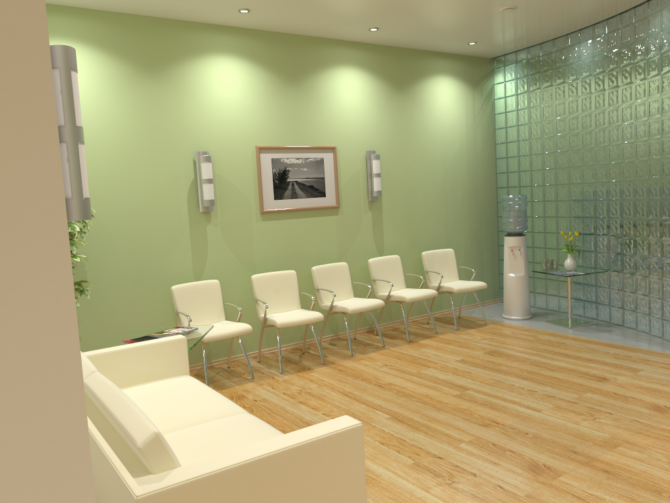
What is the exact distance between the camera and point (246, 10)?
530 cm

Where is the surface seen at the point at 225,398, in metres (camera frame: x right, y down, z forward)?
(-0.63, 0.84, 3.33)

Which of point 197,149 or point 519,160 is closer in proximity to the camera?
point 197,149

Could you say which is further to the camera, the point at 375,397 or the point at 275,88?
the point at 275,88

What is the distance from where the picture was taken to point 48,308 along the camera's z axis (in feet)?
4.01

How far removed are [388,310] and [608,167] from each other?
2.95 m

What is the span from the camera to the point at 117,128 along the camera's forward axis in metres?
5.20

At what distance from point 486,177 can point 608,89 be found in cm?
198

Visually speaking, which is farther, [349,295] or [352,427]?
[349,295]

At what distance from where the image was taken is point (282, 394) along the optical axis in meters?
4.84

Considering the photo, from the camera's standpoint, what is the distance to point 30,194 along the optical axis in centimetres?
119

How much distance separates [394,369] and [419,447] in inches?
65.0

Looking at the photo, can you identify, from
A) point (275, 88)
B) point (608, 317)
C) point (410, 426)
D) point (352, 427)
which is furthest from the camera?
point (608, 317)

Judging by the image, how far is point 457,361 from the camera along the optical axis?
18.0 ft

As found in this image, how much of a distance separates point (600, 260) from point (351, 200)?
295cm

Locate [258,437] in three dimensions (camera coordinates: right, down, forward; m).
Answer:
(-0.36, 0.87, 2.71)

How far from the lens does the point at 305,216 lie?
20.8 ft

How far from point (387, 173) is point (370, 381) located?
2.83 meters

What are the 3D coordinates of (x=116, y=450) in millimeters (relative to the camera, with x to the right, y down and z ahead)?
(-799, 725, 2118)

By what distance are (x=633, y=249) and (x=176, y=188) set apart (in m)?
4.77

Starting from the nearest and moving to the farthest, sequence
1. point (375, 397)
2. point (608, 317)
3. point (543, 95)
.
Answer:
point (375, 397), point (608, 317), point (543, 95)

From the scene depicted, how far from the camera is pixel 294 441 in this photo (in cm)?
211

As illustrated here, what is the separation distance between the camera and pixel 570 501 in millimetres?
2964
